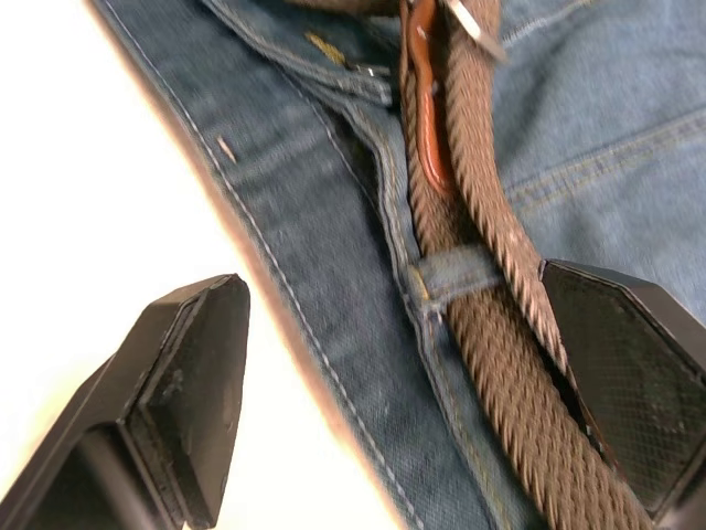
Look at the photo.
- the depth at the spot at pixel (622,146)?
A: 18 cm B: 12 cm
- A
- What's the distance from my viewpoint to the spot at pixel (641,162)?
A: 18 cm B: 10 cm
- A
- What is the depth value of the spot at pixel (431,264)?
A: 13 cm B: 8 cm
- A
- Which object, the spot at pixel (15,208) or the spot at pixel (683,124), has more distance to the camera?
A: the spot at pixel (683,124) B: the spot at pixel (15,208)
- A
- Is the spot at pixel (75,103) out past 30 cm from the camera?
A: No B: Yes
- A
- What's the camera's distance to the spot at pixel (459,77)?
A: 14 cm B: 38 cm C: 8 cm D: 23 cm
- A
